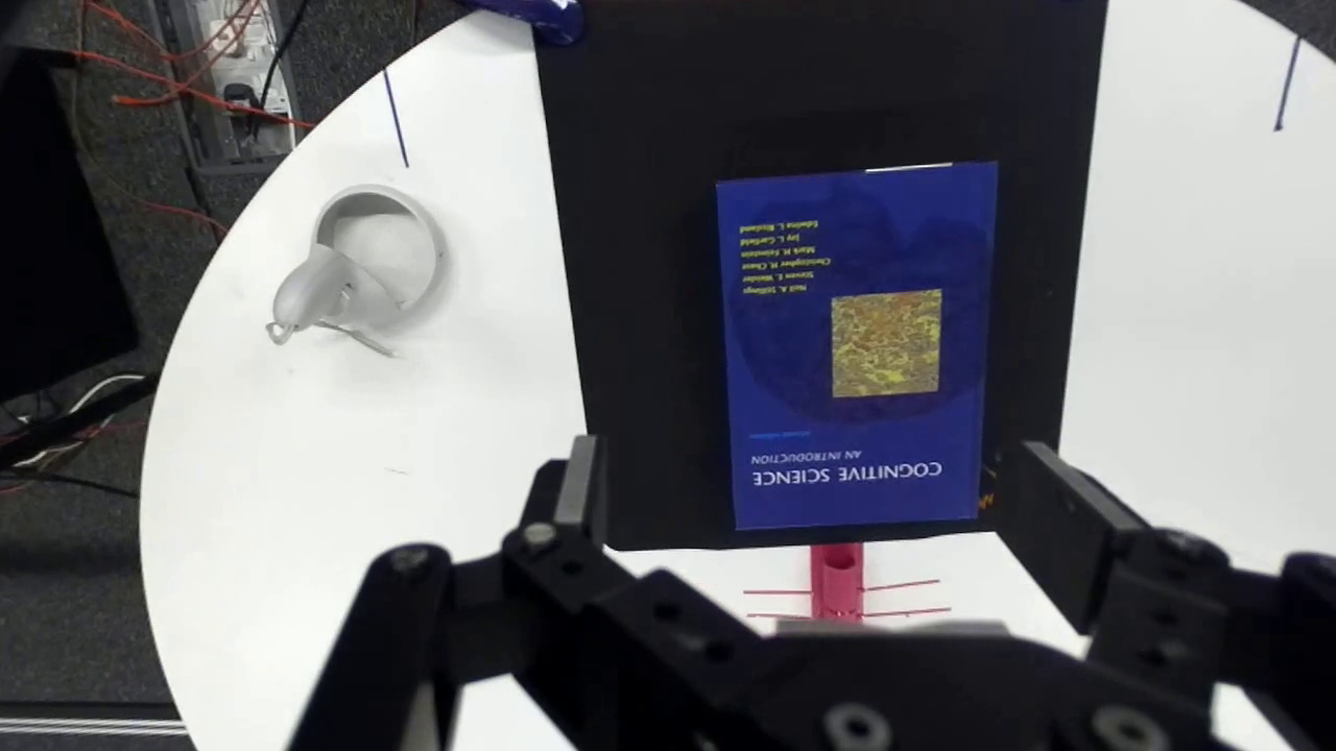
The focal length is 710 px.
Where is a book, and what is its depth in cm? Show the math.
Pixel: (856, 248)
Edge pixels: (856, 172), (874, 523)
Apparent span = √((874 - 856)² + (523 - 172)²) = 351 px
True span ≈ 25.8 cm
Depth = focal length × true span / apparent span = 710 × 25.8 / 351 = 52.2 cm
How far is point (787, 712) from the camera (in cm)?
7.3
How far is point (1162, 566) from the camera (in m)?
0.110
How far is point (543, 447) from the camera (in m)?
0.575
